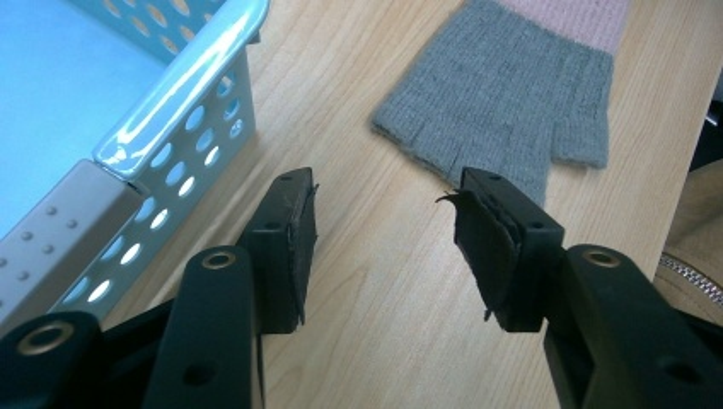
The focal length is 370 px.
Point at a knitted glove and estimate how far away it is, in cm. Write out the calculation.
Position in the image: (495, 106)
Opposite edges: (403, 78), (606, 105)
Span in pixels = sqrt((606 - 403)**2 + (105 - 78)**2) = 205 px
True span ~ 10.9 cm
Distance from the camera = focal length * true span / span in pixels = 370 * 10.9 / 205 = 19.7 cm
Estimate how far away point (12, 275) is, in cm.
6.8
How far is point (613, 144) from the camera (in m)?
0.202
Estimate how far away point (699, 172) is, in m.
0.269
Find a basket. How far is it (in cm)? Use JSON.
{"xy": [123, 70], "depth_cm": 16.7}
